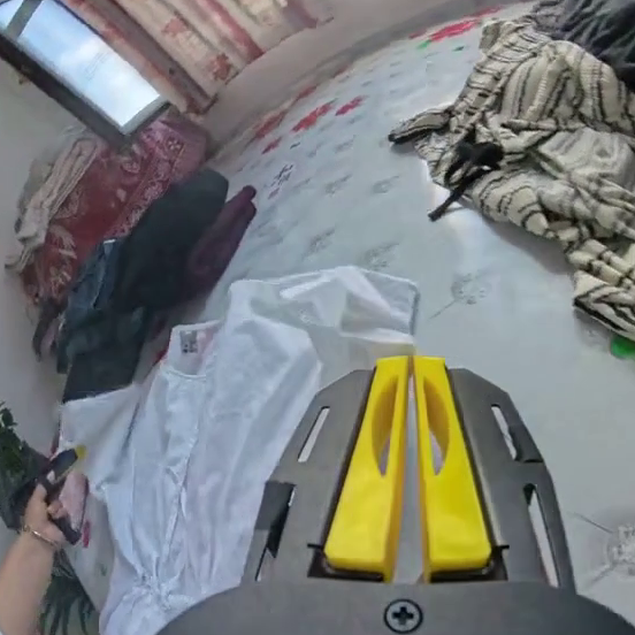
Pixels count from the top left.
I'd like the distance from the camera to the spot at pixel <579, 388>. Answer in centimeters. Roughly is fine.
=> 19 cm
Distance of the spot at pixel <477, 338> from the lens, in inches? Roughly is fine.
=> 11 in
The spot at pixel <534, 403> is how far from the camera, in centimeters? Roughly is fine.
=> 21 cm
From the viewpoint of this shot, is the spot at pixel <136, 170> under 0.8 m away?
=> no
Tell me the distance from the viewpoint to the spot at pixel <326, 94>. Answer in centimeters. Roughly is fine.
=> 120 cm
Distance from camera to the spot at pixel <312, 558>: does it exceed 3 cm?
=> yes
